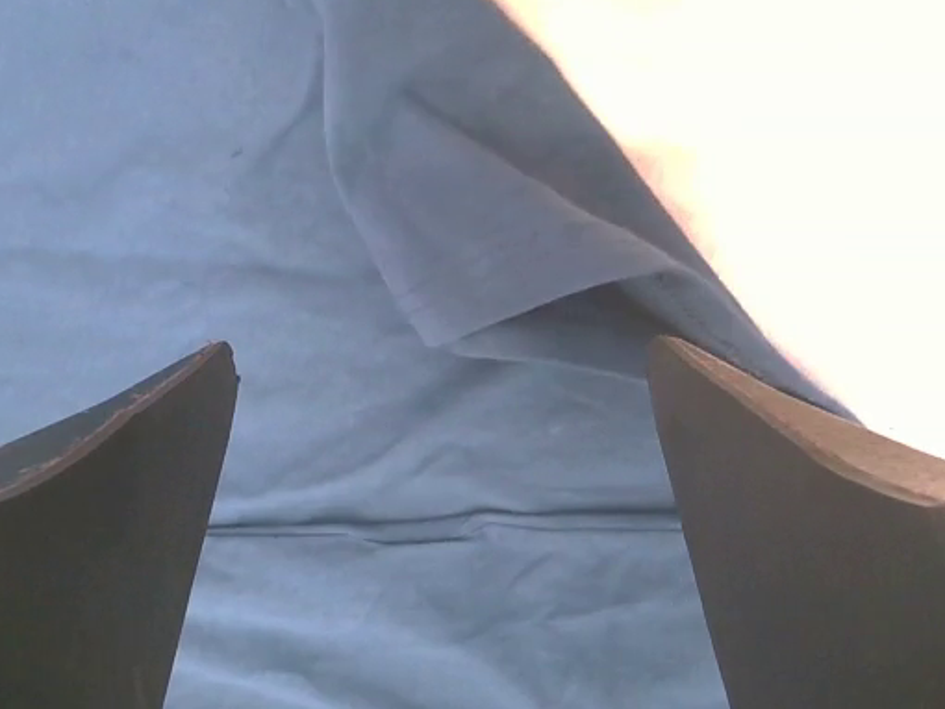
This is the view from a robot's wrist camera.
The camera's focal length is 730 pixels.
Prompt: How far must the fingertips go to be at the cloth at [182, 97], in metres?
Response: 0.156 m.

